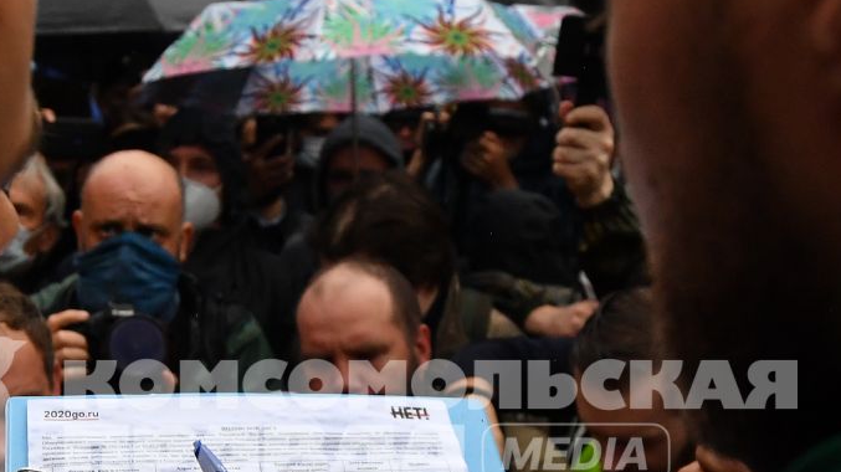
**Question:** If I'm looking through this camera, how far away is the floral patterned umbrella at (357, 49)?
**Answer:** Around 281.0 centimetres.

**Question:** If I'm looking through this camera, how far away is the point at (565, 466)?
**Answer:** Around 165.8 centimetres.

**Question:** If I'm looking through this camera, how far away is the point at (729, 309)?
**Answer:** Around 52.7 centimetres.

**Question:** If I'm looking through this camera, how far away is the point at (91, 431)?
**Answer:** Around 104.4 centimetres.

